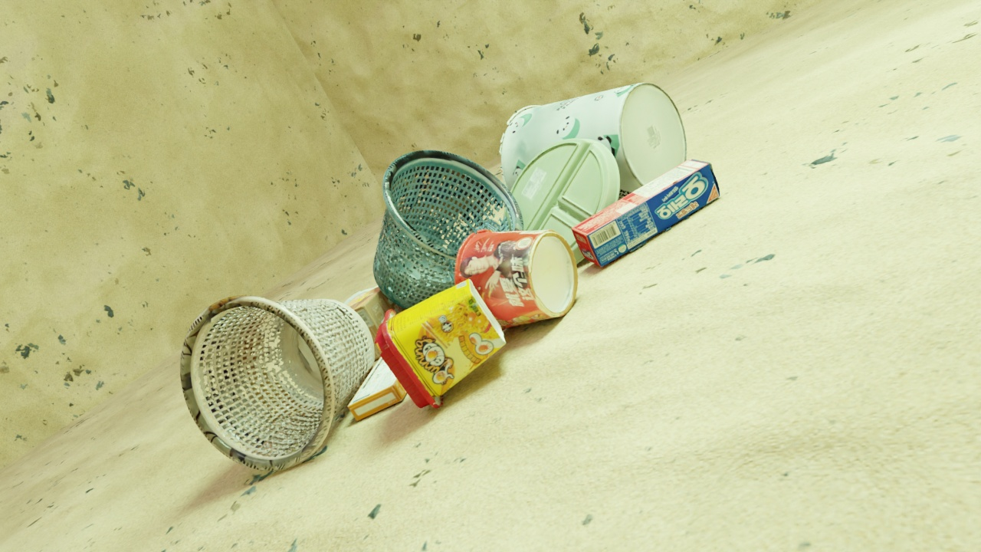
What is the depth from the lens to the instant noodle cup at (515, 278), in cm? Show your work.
Opposite edges: (454, 278), (577, 278)
Real size across the line of sight ≈ 15.7 cm
Size in the image = 577 - 454 = 123 px
Focal length ≈ 700 px
Distance from the camera = focal length * real size / size in the image = 700 * 15.7 / 123 = 89.3 cm
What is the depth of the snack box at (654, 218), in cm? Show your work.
Opposite edges: (581, 252), (712, 173)
Real size across the line of sight ≈ 21.5 cm
Size in the image = sqrt((712 - 581)^2 + (252 - 173)^2) = 153 px
Distance from the camera = focal length * real size / size in the image = 700 * 21.5 / 153 = 98.4 cm
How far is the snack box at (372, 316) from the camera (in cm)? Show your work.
Opposite edges: (345, 301), (374, 338)
Real size across the line of sight ≈ 7.9 cm
Size in the image = sqrt((374 - 345)^2 + (338 - 301)^2) = 47 px
Distance from the camera = focal length * real size / size in the image = 700 * 7.9 / 47 = 117.7 cm
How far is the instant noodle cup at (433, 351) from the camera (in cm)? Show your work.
Opposite edges: (392, 372), (487, 306)
Real size across the line of sight ≈ 13.6 cm
Size in the image = sqrt((487 - 392)^2 + (372 - 306)^2) = 116 px
Distance from the camera = focal length * real size / size in the image = 700 * 13.6 / 116 = 82.1 cm
